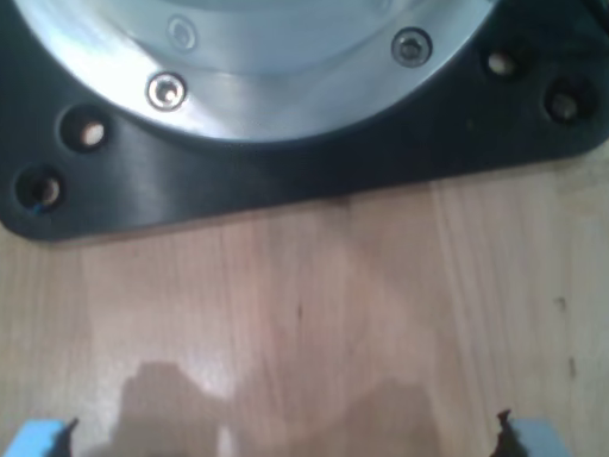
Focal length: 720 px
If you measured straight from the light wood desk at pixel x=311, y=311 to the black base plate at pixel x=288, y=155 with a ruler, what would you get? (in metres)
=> 0.038 metres
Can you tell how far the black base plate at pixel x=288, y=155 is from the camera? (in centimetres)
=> 15.7 centimetres
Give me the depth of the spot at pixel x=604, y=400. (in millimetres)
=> 165 millimetres
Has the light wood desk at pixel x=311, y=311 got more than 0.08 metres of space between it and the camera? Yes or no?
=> yes
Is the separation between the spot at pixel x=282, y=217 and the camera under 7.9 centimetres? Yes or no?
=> no
